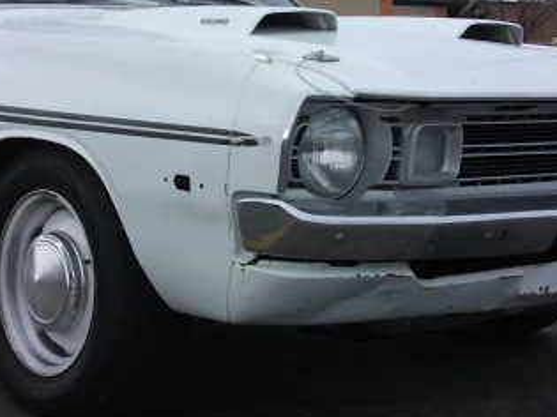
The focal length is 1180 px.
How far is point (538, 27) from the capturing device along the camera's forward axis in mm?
66501

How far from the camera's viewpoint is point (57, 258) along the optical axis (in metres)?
3.18

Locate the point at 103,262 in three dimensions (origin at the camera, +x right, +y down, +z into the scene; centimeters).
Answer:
(-44, 14, 298)

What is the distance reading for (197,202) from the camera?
273cm

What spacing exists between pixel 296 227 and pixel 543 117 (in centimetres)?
83

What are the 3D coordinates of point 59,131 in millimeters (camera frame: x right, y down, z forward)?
(-580, -203, 3078)

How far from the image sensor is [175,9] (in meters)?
3.66

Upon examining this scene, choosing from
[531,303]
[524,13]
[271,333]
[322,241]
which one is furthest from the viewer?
[524,13]

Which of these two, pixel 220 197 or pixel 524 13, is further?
pixel 524 13

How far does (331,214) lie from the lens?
2647 mm

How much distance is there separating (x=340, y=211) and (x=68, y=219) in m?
0.89

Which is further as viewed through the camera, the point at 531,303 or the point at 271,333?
the point at 271,333

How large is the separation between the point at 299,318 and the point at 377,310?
19 centimetres

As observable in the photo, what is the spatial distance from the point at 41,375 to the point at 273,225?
0.99 metres

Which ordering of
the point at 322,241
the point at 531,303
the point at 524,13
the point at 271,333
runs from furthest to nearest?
the point at 524,13, the point at 271,333, the point at 531,303, the point at 322,241

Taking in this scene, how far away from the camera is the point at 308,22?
3.36m

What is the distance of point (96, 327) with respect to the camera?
302cm

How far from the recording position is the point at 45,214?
330 centimetres

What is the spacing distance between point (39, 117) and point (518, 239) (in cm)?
128

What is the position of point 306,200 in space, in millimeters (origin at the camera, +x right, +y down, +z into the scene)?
(62, -19, 2657)

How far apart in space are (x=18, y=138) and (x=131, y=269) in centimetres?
60

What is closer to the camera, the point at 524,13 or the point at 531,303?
the point at 531,303

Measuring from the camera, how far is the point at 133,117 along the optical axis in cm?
288
